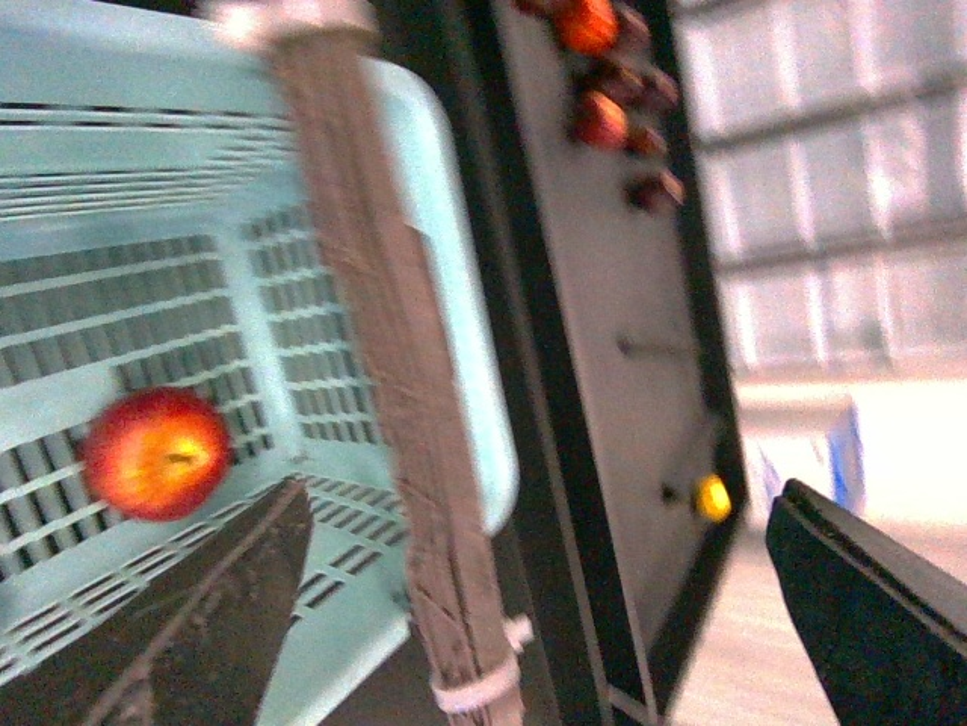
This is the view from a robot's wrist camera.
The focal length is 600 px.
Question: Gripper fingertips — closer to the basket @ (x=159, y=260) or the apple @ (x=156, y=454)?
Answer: The apple

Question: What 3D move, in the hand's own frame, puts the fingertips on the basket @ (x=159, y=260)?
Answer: 0.230 m to the left, 0.071 m down, 0.313 m forward

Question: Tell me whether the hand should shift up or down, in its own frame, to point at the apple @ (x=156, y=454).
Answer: Down

